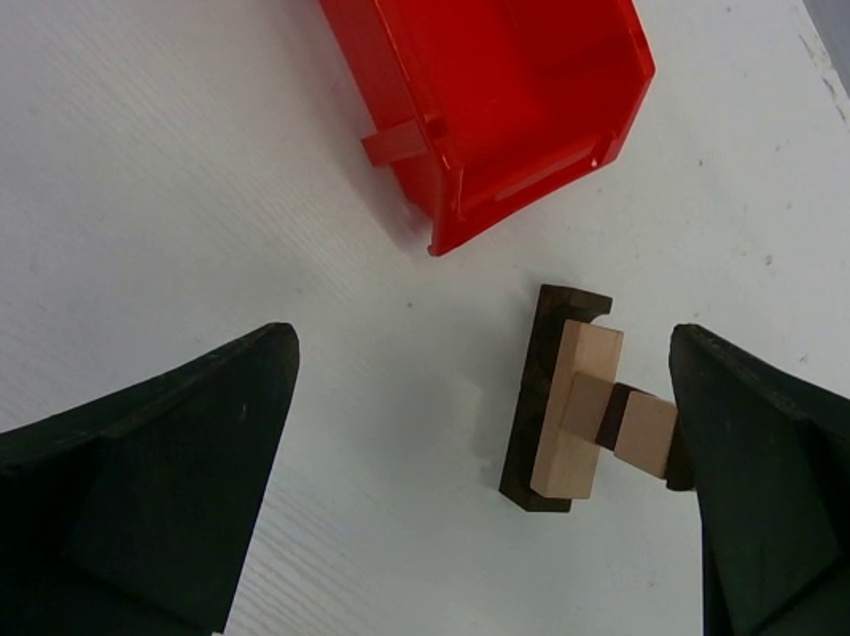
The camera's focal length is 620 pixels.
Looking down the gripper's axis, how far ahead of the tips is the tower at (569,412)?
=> 7 centimeters
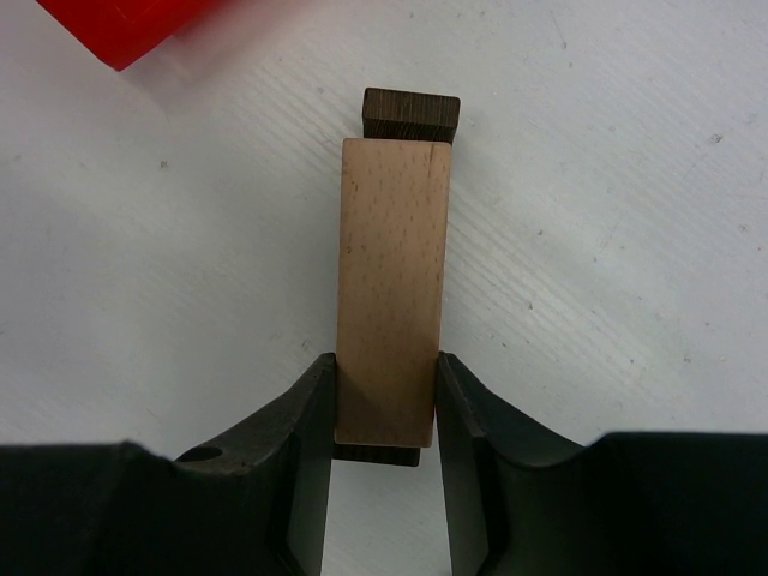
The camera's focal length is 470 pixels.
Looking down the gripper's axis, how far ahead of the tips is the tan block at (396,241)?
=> 2 centimeters
